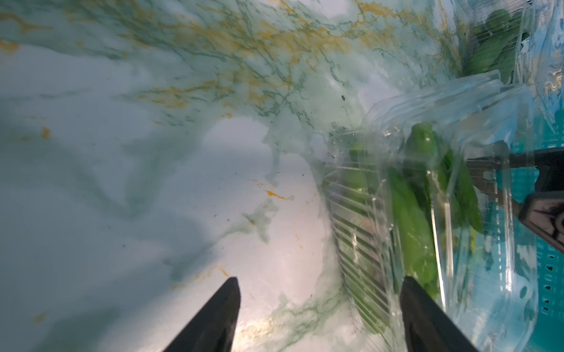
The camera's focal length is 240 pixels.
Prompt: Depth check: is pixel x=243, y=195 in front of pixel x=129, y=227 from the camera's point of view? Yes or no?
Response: No

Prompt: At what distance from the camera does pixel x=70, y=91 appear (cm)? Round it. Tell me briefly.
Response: Looking through the camera, pixel x=70, y=91 is about 9 cm away.

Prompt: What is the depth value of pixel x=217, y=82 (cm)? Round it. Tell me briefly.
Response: The estimated depth of pixel x=217, y=82 from the camera is 11 cm.

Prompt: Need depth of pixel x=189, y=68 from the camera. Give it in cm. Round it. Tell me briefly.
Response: Looking through the camera, pixel x=189, y=68 is about 10 cm away.

